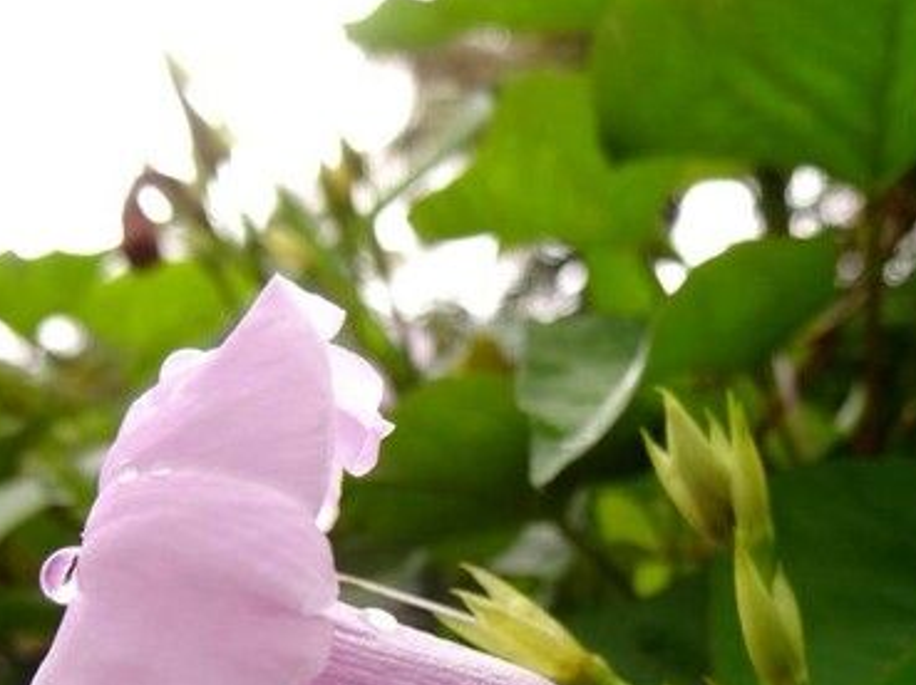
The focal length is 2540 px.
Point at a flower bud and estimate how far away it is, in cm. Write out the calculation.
Pixel: (750, 492)
Edges: (733, 400), (768, 579)
Apparent span = sqrt((768 - 733)^2 + (579 - 400)^2) = 182 px
Physical span: about 1.4 cm
Distance from the camera = focal length * physical span / apparent span = 2540 * 1.4 / 182 = 19.5 cm
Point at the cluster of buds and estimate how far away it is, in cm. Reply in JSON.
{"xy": [745, 522], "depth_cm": 20.0}
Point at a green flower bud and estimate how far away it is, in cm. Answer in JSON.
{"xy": [770, 629], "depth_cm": 19.4}
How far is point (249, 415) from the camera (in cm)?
17.2
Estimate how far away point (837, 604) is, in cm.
23.9
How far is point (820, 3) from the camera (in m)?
0.249
